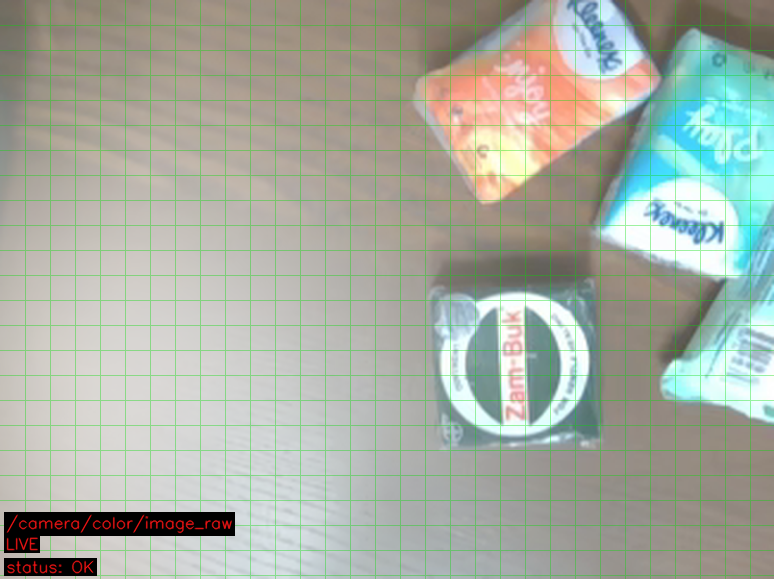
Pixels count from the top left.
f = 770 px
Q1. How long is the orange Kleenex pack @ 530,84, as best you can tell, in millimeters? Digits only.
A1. 75

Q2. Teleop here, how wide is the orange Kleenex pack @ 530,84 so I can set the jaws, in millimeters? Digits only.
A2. 50

